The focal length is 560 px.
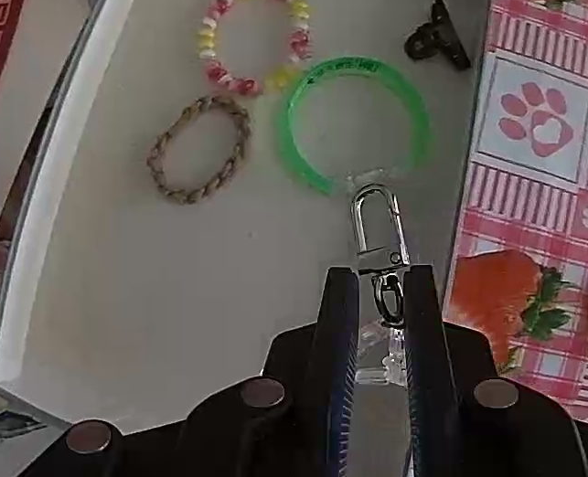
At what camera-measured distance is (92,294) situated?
0.286 m

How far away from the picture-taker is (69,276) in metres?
0.288

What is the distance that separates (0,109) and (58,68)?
0.116 meters

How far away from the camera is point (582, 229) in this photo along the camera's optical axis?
289mm

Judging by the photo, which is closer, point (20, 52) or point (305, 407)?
point (305, 407)

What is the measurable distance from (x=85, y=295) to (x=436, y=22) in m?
0.244

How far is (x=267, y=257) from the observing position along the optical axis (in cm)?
28.6

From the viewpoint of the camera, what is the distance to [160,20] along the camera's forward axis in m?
0.304

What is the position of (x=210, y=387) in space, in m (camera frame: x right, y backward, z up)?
(-0.043, -0.279, -0.076)

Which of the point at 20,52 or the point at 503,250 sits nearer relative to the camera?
the point at 503,250

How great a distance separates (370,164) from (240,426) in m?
0.227

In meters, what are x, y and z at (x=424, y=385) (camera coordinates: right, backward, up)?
(0.020, -0.087, -0.024)

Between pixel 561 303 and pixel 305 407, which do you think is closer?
pixel 305 407

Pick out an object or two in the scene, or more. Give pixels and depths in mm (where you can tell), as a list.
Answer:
- silver metal keychain clasp (377,229)
- shallow white tray (83,246): 289 mm
- pastel bead bracelet (252,47)

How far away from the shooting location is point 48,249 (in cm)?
29.0

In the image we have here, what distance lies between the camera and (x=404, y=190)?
0.287 m

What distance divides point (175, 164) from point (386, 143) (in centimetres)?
11.2

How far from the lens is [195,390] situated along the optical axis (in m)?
0.279
